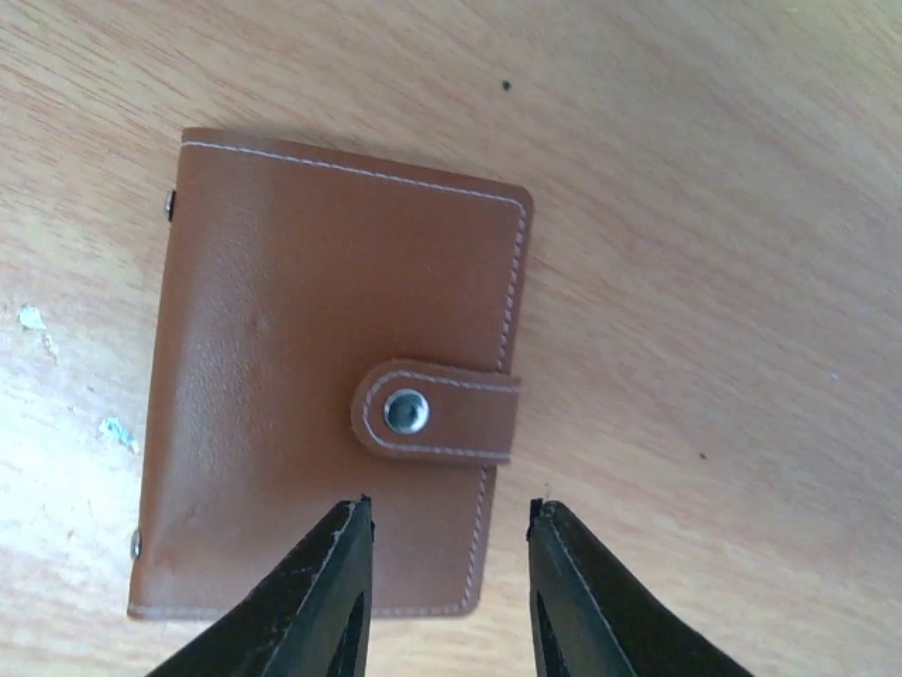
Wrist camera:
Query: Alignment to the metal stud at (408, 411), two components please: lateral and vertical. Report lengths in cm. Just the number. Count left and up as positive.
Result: 0.9, 0.5
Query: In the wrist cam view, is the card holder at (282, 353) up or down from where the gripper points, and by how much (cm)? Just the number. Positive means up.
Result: 1.8
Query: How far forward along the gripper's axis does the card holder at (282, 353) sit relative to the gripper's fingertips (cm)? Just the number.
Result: 3.2
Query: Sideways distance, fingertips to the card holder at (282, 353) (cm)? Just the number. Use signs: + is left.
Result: 3.6
